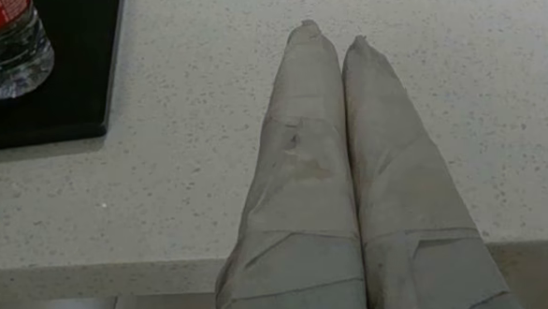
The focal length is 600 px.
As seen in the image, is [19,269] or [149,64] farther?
[149,64]

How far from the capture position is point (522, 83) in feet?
1.409

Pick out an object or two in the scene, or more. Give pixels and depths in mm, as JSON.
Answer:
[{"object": "tray", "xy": [79, 45], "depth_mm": 485}]

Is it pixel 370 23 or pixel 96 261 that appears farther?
pixel 370 23

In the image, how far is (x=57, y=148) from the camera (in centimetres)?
41.8

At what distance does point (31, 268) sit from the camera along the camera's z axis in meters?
0.360

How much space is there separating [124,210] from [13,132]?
0.343ft

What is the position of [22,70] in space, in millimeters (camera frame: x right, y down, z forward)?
(-181, -61, 437)

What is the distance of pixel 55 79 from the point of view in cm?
45.9

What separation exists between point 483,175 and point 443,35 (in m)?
0.141

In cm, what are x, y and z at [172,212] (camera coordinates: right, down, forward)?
(-6.2, 3.5, 37.7)

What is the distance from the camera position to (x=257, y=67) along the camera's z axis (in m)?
0.458

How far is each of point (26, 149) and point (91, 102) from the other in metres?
0.055

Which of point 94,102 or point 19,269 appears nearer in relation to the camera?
point 19,269

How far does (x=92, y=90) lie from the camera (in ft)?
1.470

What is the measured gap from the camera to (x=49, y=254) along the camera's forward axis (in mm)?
364

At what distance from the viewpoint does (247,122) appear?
1.385 ft

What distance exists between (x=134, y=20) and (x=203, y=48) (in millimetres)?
75
